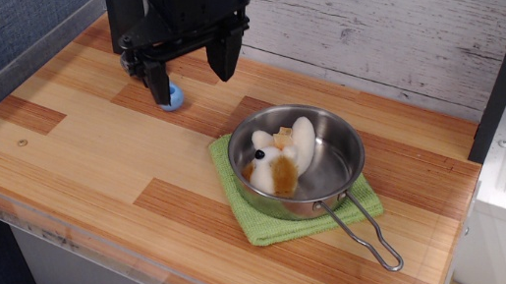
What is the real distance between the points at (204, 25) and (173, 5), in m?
0.033
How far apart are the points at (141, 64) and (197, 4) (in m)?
0.058
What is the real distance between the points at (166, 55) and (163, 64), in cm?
1.2
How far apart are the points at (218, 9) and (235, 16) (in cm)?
1.7
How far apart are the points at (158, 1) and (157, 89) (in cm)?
6.3
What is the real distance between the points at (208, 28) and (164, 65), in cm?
4.7
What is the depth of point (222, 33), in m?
0.439
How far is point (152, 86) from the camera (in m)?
0.429
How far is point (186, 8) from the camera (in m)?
0.396
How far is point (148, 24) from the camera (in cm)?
41.4
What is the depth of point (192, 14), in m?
0.403
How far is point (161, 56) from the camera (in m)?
0.425
